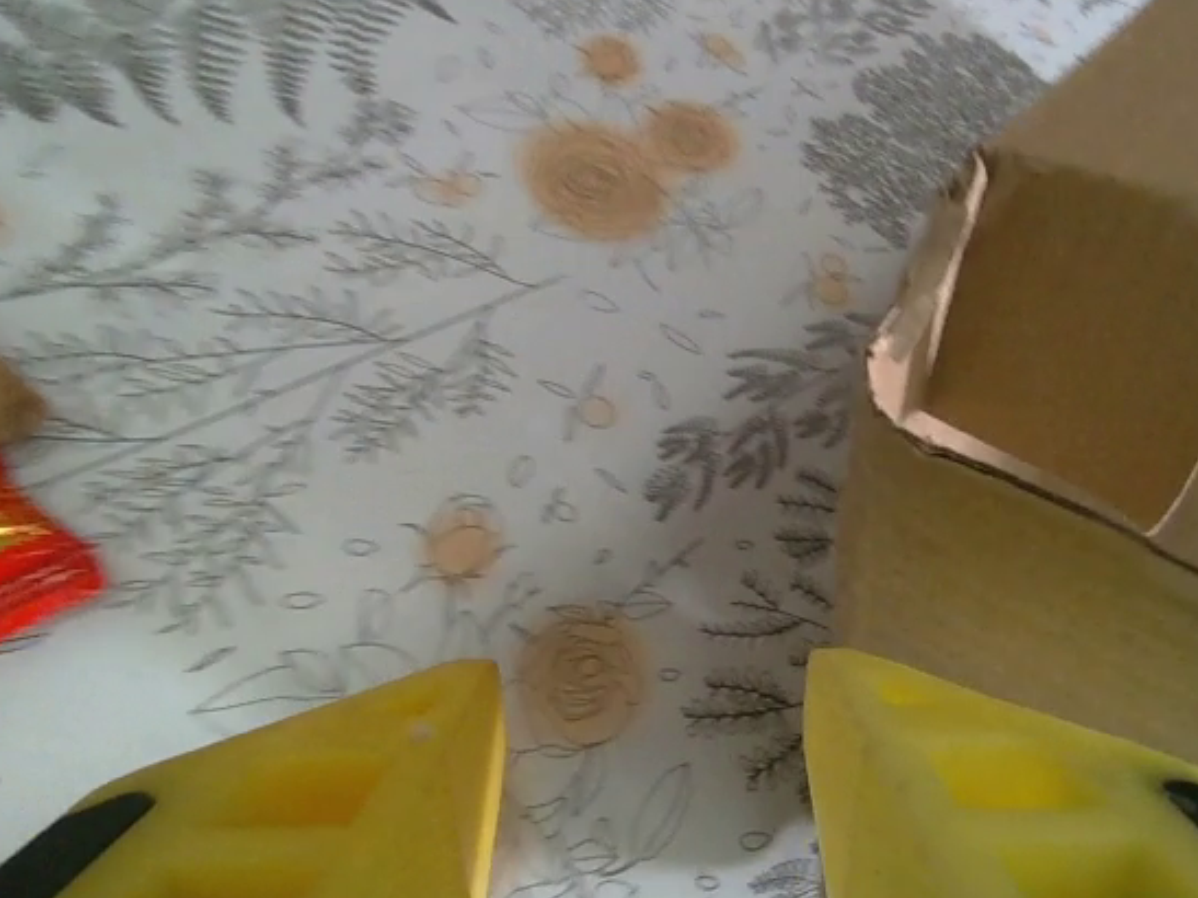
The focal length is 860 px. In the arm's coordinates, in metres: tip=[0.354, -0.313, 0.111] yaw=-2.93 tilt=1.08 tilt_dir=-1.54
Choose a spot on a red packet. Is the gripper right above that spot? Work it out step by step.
Red packet: pixel (7, 568)
Where the gripper would land: (516, 810)
Gap right in the picture ~ -0.094 m
Gap up in the picture ~ 0.033 m
Picture right, in the arm's axes = (cos(yaw), sin(yaw)) = (cos(-2.93), sin(-2.93)) = (-0.978, -0.210)
Picture up, in the arm's axes = (-sin(yaw), cos(yaw)) = (0.210, -0.978)
Move = gap right * picture right + gap up * picture up = -0.094 * (-0.978, -0.210) + 0.033 * (0.210, -0.978) = (0.099, -0.013) m
Target = tip + move = (0.354, -0.313) + (0.099, -0.013) = (0.453, -0.326) m
Length of the move = sqrt(0.099**2 + (-0.013)**2) = 0.100 m
Lined up (within 0.02 m)? 0.100 >= 0.02, so no
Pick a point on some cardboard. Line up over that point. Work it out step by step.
Cardboard: pixel (1126, 274)
Where the gripper would land: (516, 810)
Gap right in the picture ~ 0.048 m
Gap up in the picture ~ 0.042 m
Picture right, in the arm's axes = (cos(yaw), sin(yaw)) = (cos(-2.93), sin(-2.93)) = (-0.978, -0.210)
Picture up, in the arm's axes = (-sin(yaw), cos(yaw)) = (0.210, -0.978)
Move = gap right * picture right + gap up * picture up = 0.048 * (-0.978, -0.210) + 0.042 * (0.210, -0.978) = (-0.038, -0.051) m
Target = tip + move = (0.354, -0.313) + (-0.038, -0.051) = (0.316, -0.364) m
Length of the move = sqrt((-0.038)**2 + (-0.051)**2) = 0.064 m
Already lined up (within 0.02 m)? 0.064 >= 0.02, so no
